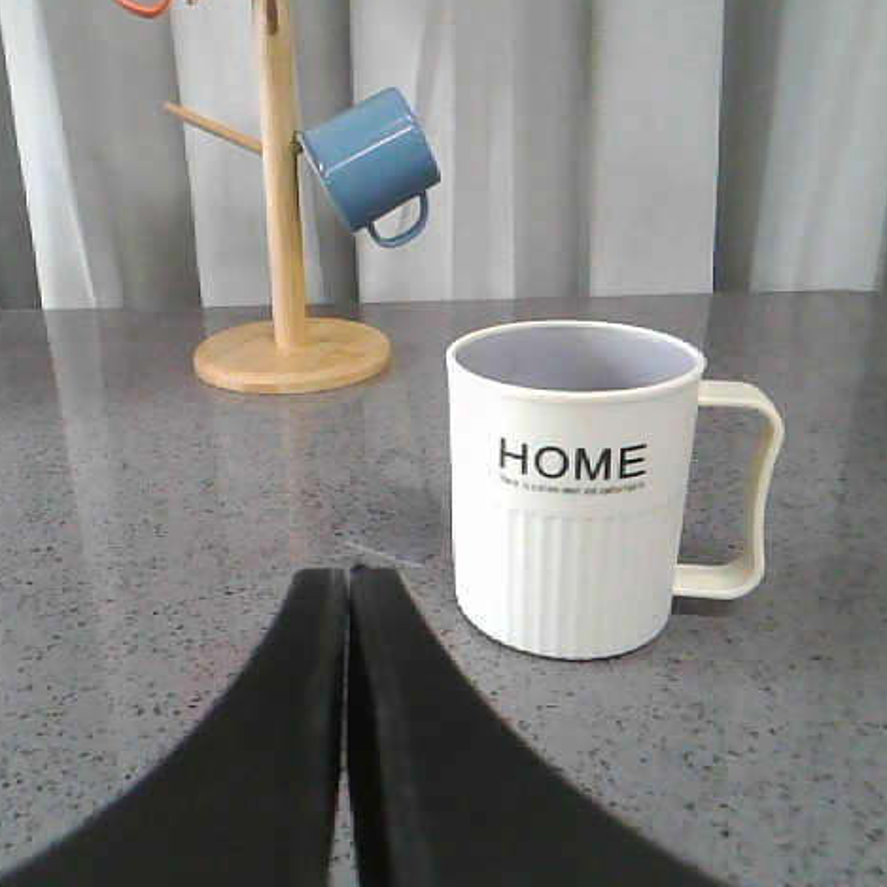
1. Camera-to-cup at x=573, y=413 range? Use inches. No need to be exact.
~11 inches
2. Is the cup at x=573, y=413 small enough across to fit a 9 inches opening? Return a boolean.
true
